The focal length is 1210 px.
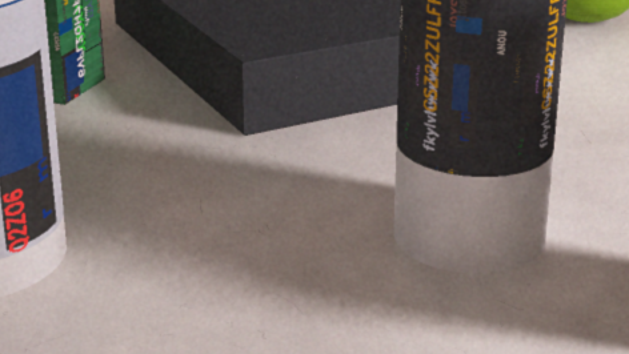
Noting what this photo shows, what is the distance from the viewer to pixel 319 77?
569 mm

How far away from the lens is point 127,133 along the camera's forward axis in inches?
22.29

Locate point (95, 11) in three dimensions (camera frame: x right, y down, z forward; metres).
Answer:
(-0.109, -0.083, 0.606)

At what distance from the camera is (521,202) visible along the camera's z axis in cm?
44.2

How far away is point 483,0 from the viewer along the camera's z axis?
15.93 inches

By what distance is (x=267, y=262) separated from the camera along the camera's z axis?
45.9cm

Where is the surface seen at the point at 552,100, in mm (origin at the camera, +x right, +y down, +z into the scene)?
(86, -28, 434)

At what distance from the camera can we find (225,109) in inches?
22.70

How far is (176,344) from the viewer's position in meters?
0.411

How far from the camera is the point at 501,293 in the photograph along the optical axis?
43.8cm

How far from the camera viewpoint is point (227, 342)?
411mm

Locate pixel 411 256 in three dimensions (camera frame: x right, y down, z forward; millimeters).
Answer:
(37, 30, 462)
